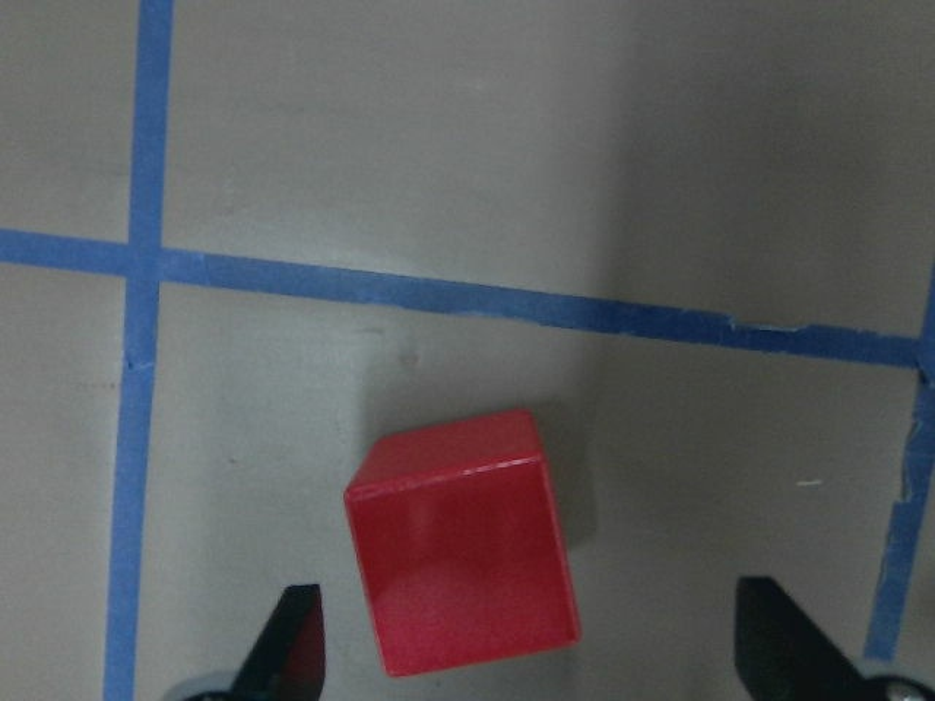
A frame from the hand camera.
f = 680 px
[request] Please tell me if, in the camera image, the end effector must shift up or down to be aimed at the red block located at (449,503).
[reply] up
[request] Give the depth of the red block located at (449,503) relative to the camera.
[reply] 16.0 cm
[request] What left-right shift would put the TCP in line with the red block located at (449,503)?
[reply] left: 1.8 cm
